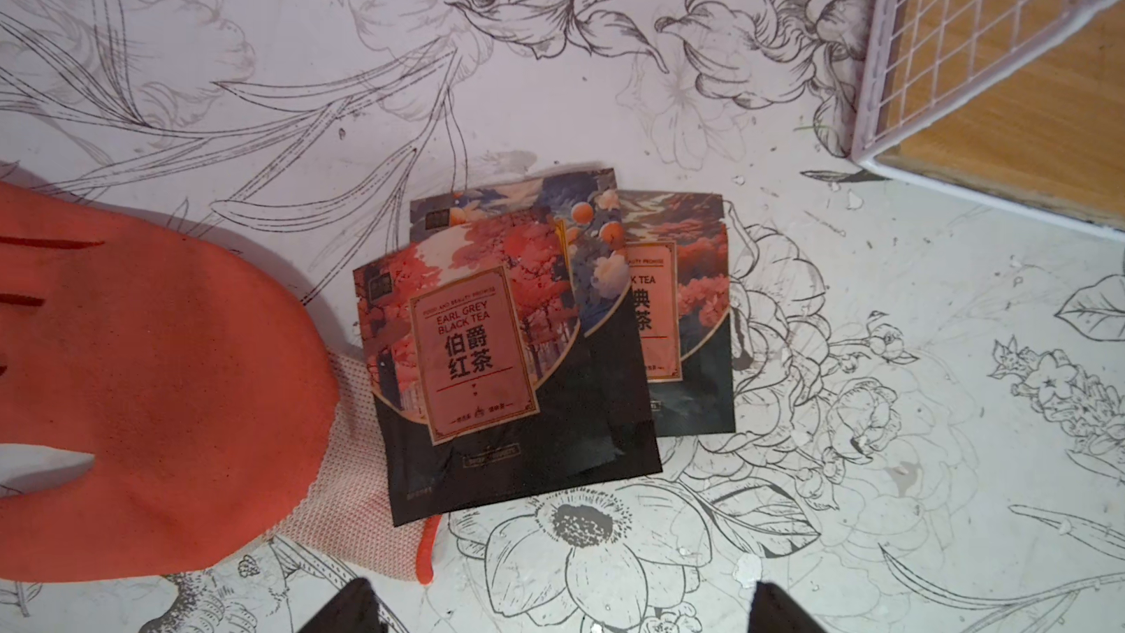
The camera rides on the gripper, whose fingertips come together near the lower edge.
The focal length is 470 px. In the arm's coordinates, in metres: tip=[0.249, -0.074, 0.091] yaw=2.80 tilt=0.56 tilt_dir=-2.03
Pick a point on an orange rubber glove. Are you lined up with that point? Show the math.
Orange rubber glove: pixel (121, 381)
Where the gripper would land: (550, 502)
Offset right in the picture ≈ -0.146 m
Offset up in the picture ≈ 0.043 m
Picture right, in the arm's axes = (cos(yaw), sin(yaw)) = (cos(2.80), sin(2.80)) = (-0.942, 0.335)
Picture up, in the arm's axes = (-sin(yaw), cos(yaw)) = (-0.335, -0.942)
Move = offset right · picture right + offset up · picture up = -0.146 · (-0.942, 0.335) + 0.043 · (-0.335, -0.942) = (0.123, -0.089) m
Goal = tip + move = (0.249, -0.074) + (0.123, -0.089) = (0.372, -0.163) m
Distance to move = √(0.123² + (-0.089)²) = 0.152 m
Lined up (within 0.02 m)? 0.152 ≥ 0.02, so no
